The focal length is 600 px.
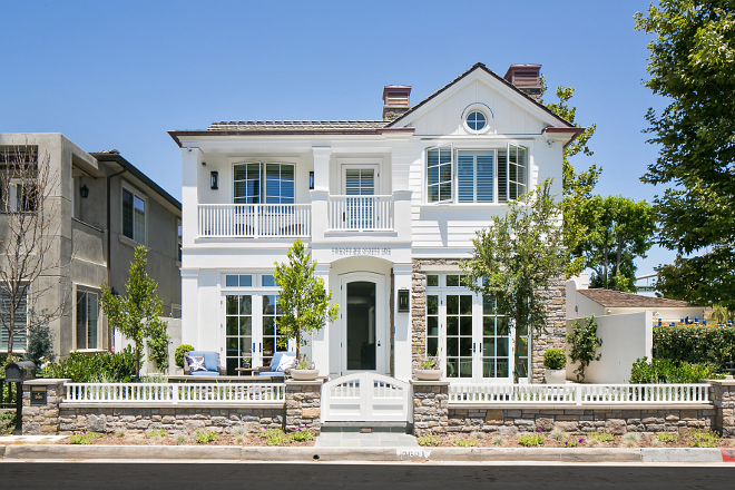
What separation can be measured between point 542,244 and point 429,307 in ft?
14.8

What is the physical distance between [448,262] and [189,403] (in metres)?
7.64

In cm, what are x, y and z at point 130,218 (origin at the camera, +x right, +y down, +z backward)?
(-784, -87, -1981)

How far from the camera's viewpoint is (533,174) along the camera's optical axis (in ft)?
51.5

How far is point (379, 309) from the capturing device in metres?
16.2

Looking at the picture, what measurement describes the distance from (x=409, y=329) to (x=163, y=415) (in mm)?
6659

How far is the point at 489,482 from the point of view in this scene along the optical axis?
26.4ft

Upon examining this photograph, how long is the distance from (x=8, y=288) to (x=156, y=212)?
328 inches

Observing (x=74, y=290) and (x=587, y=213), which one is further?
(x=587, y=213)

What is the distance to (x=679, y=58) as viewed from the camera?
46.7ft

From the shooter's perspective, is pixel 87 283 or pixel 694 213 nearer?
pixel 694 213

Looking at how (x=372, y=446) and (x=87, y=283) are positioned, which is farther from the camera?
(x=87, y=283)

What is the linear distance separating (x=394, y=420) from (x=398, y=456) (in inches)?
45.8

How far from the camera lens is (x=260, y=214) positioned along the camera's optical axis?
16203 millimetres

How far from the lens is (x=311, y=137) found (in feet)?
51.2

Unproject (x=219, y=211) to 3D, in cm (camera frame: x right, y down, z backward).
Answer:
(-395, -91, -1602)

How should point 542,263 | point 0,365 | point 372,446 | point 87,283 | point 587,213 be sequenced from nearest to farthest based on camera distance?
point 372,446 < point 542,263 < point 0,365 < point 87,283 < point 587,213

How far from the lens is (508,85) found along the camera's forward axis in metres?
15.6

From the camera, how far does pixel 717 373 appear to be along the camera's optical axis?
12648 millimetres

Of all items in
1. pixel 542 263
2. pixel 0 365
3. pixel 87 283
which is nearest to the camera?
pixel 542 263

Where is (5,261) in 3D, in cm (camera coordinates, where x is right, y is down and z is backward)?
(-910, 41, -1501)

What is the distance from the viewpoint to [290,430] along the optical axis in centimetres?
1027

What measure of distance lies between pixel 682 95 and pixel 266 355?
12146 millimetres
